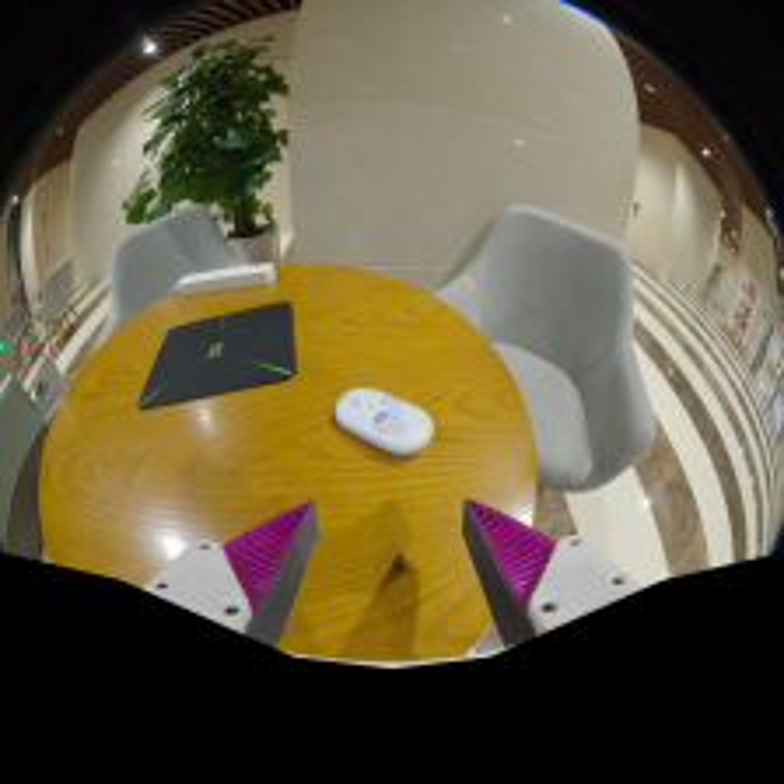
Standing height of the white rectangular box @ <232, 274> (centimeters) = 3.1
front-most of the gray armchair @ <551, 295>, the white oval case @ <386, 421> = white oval case
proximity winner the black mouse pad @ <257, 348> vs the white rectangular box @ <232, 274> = black mouse pad
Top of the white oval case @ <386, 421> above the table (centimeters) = 1.7
